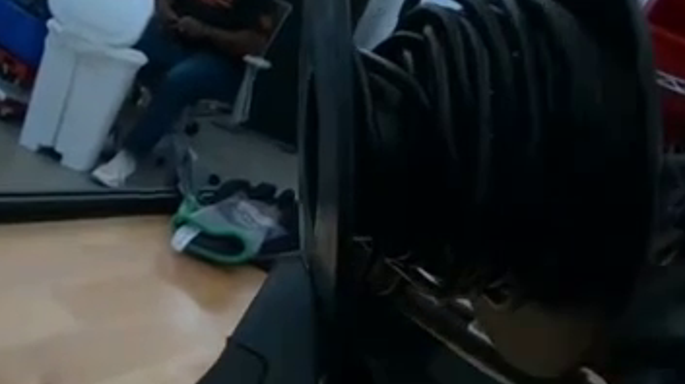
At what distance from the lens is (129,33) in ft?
8.442

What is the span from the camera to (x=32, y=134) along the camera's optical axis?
270.8 centimetres

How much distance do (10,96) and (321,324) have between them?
3.339 meters

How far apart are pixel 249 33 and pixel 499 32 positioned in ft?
9.387

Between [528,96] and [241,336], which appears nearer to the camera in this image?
[241,336]

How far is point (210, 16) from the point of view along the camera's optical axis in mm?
2817

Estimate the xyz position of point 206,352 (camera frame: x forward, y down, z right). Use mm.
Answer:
(411, 106, -91)

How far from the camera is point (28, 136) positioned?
8.891 feet

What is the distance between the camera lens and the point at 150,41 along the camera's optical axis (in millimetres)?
2848

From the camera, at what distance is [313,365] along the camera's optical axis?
70 millimetres

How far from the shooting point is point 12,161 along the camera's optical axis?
2514mm

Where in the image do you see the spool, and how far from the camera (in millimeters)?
(517,144), 102 millimeters

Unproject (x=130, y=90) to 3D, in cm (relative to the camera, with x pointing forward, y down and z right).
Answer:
(280.7, -47.1, -98.1)

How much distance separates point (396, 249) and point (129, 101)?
10.056 feet

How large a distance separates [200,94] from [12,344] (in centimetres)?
271.2

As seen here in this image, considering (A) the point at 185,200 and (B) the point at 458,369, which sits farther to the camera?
(A) the point at 185,200

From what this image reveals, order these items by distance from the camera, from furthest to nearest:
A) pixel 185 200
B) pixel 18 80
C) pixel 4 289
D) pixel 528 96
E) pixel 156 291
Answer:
1. pixel 18 80
2. pixel 185 200
3. pixel 156 291
4. pixel 4 289
5. pixel 528 96

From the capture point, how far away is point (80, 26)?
8.317 feet
